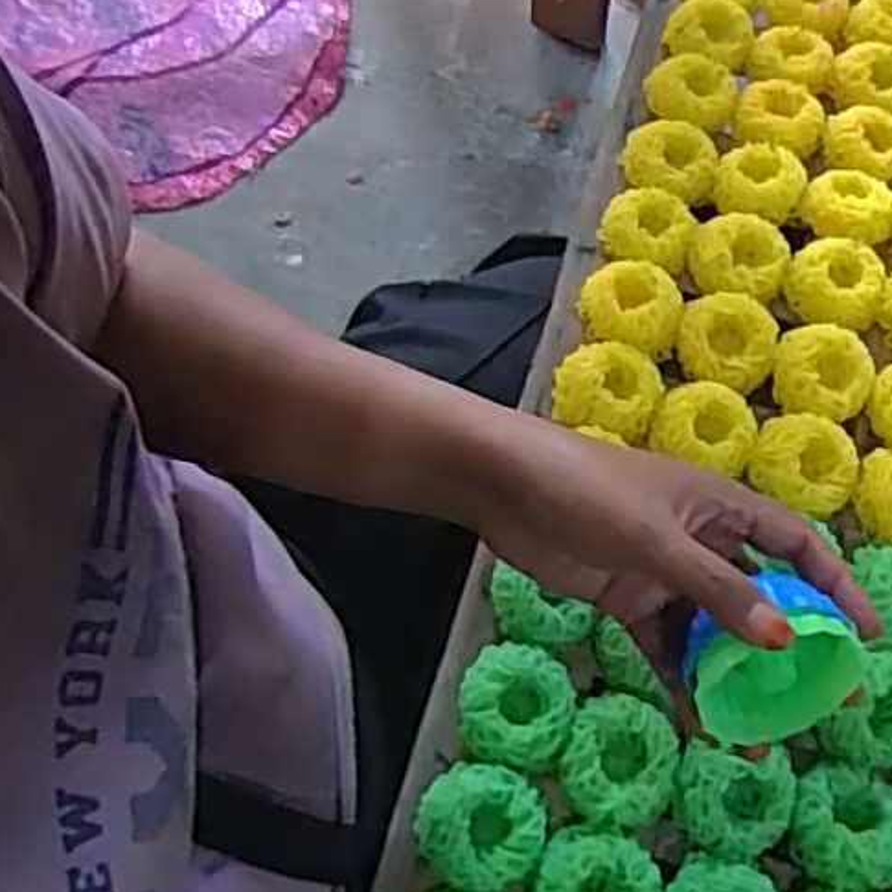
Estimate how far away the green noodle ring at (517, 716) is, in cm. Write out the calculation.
Endpoints: (516, 644), (517, 770)
True size ≈ 5.5 cm
Size in the image = √((517 - 516)² + (770 - 644)²) = 126 px
Focal length ≈ 1120 px
Depth = focal length · true size / size in the image = 1120 · 5.5 / 126 = 48.9 cm
